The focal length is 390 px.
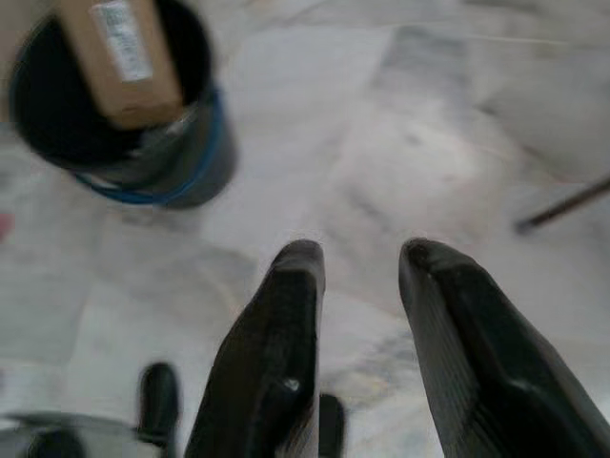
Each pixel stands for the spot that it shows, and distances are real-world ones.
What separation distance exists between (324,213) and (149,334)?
1.316 feet

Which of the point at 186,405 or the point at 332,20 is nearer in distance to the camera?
the point at 186,405

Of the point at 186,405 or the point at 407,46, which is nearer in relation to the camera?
the point at 186,405

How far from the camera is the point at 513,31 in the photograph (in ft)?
2.79

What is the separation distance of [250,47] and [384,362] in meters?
0.71

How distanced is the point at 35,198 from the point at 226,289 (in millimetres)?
478

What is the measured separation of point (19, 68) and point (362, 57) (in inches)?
24.35

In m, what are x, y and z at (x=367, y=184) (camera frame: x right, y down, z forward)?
(0.130, -0.077, 0.766)

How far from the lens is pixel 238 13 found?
2.872 ft

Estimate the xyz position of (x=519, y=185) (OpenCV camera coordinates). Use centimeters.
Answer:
(45.6, -7.9, 80.5)

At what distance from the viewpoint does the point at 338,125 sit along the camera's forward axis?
0.81 m

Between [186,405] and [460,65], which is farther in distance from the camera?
[460,65]

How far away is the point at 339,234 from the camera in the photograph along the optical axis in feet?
2.42

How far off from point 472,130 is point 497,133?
0.06 meters

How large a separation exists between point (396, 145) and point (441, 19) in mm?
317

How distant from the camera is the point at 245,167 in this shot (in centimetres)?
79.6

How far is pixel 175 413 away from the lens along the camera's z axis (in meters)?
0.67

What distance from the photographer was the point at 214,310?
0.73 meters

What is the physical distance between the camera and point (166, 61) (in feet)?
1.82

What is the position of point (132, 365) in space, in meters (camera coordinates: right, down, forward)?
(-0.309, 0.261, 0.715)

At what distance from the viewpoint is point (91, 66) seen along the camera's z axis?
551mm
